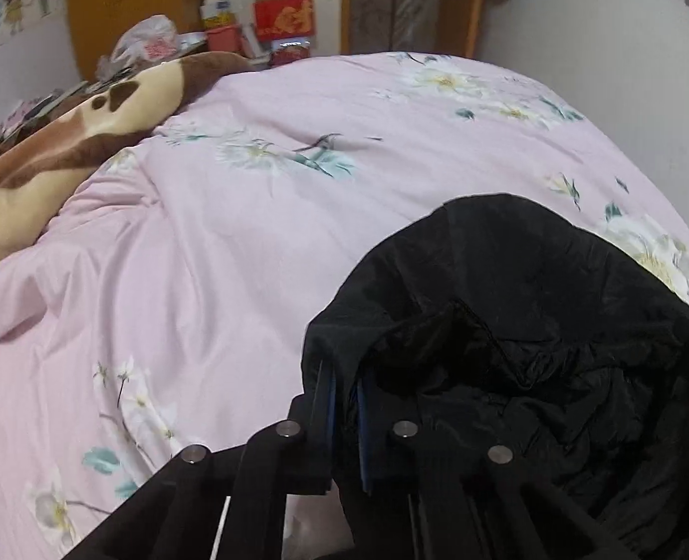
(1) I want to know how far the black garment at (527, 299) is from the camera. No need to be exact.
Solution: Approx. 19 cm.
(2) How far back from the lens is the surface at (562, 391)? No need to be exact.
Solution: Approx. 16 cm.
(3) What's the depth to the surface at (230, 442)? No need to be exact.
Solution: Approx. 17 cm.
(4) Determine whether the surface at (439, 171) is located at a distance greater than 20 cm from the camera. Answer yes or no.
Solution: Yes.
(5) How far does the black garment at (527, 299) sit from the surface at (293, 266)? No need to be exact.
Solution: Approx. 18 cm.
(6) 30 cm: is the surface at (249, 412) farther than that from the camera? Answer yes or no.
Solution: No.
